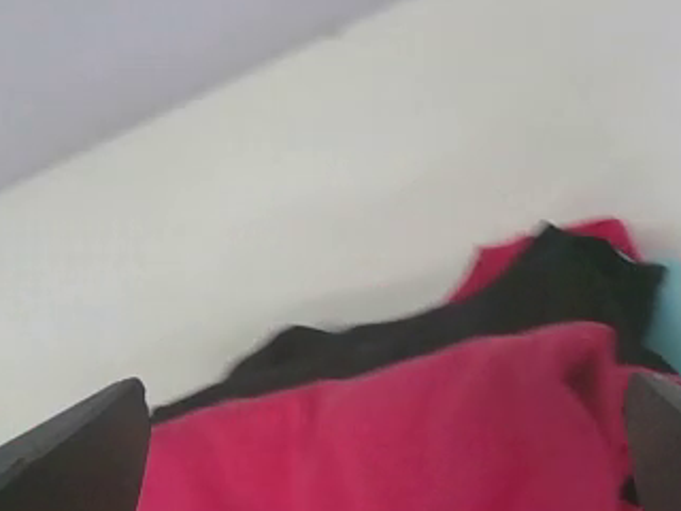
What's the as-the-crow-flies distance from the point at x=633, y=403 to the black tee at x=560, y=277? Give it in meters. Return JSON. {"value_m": 0.16}
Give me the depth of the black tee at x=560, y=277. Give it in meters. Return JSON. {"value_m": 0.30}
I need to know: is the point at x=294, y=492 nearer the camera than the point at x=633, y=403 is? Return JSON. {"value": false}
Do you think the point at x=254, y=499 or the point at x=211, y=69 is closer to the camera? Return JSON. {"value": "point at x=254, y=499"}
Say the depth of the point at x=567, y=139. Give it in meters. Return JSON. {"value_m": 0.41}
